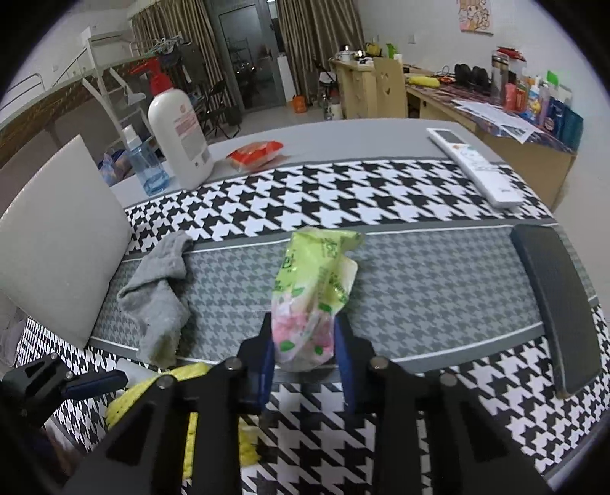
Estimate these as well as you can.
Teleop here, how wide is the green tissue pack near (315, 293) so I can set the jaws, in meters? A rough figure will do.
about 0.04 meters
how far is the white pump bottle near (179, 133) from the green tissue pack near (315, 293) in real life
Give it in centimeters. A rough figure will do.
about 27 centimeters
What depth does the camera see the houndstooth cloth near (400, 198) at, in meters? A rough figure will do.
about 0.21 meters
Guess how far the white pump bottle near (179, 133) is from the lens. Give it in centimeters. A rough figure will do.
about 23 centimeters
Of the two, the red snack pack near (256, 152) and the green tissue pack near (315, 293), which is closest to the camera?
the green tissue pack
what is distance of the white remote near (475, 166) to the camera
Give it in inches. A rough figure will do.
about 8 inches
